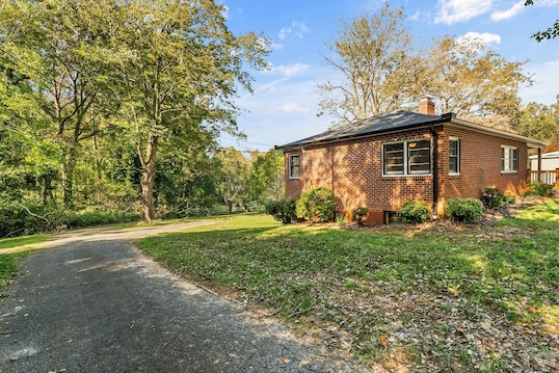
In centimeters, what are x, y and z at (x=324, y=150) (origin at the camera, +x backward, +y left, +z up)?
(-1247, -196, 154)

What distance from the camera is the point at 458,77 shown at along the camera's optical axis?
2310 centimetres

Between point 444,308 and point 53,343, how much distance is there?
4483 mm

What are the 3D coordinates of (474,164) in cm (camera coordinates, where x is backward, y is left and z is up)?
(-1029, -709, 79)

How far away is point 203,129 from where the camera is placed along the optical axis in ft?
65.4

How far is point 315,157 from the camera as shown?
1295 centimetres

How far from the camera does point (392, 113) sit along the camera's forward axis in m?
12.4

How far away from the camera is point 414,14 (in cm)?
2146

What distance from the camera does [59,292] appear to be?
517 centimetres

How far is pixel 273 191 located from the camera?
30.9 metres

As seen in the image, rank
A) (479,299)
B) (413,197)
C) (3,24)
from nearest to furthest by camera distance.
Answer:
1. (479,299)
2. (413,197)
3. (3,24)

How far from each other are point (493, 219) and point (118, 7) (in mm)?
18107

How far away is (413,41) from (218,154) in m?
17.3

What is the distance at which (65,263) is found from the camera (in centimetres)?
729

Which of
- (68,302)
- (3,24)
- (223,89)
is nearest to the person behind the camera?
(68,302)

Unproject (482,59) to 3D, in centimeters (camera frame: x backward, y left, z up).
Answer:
(-2276, -1638, 1019)

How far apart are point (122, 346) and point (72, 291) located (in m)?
2.67

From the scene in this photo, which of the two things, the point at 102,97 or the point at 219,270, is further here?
the point at 102,97

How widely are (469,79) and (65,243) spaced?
1081 inches

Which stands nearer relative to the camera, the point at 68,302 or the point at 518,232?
the point at 68,302

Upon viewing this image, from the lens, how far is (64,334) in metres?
3.60

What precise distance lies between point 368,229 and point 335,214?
2581 millimetres
